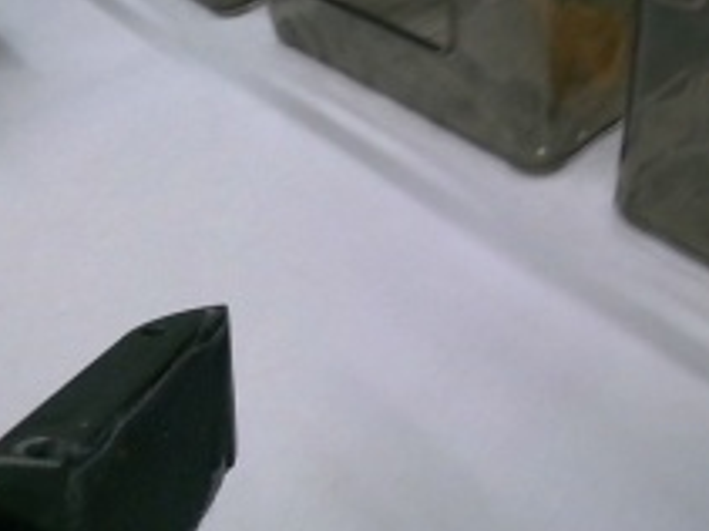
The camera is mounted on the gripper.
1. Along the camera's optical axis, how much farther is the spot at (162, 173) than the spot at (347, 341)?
About 7 cm
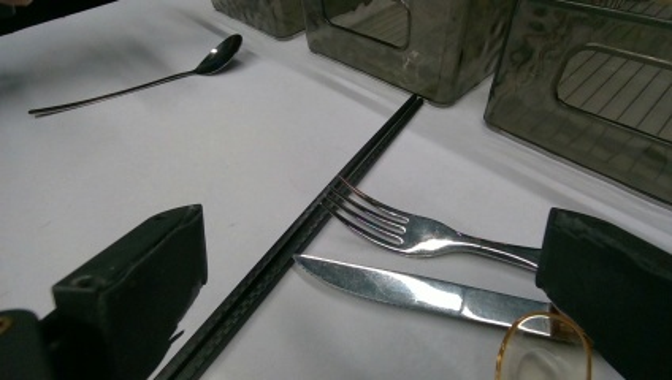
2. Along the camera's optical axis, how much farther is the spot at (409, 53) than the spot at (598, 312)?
About 15 cm
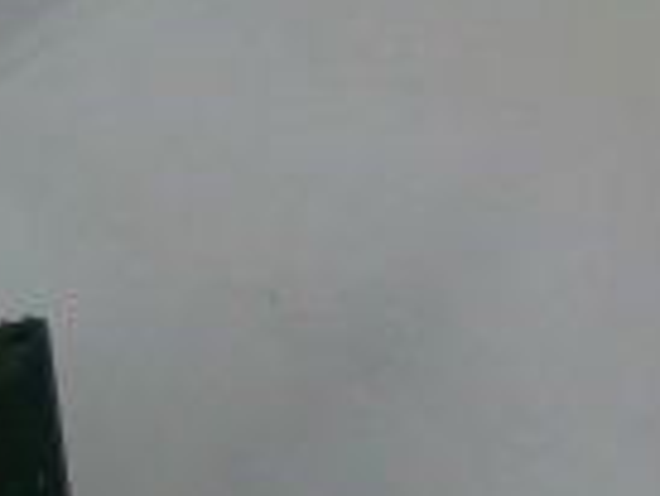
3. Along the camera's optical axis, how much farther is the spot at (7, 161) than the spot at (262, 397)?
About 3 cm
